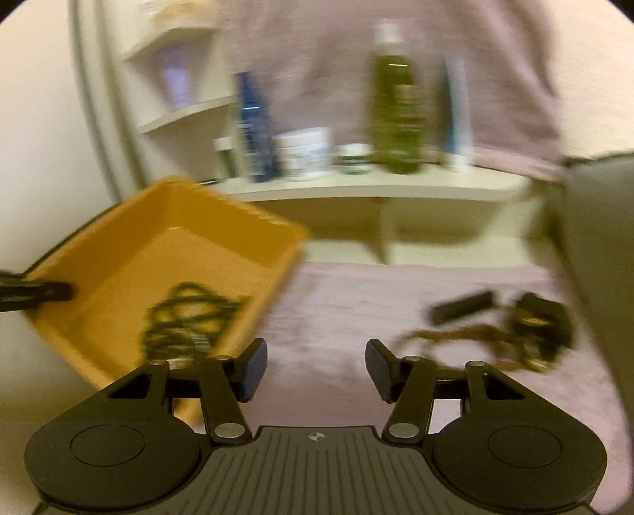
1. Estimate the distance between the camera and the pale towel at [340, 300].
roughly 12 inches
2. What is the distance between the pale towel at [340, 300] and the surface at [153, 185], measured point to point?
roughly 11 inches
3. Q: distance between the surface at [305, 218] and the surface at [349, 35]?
roughly 11 inches
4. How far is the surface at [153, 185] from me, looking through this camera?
roughly 13 inches
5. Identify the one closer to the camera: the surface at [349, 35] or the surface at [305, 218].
the surface at [349, 35]
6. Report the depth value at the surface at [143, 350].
roughly 10 inches
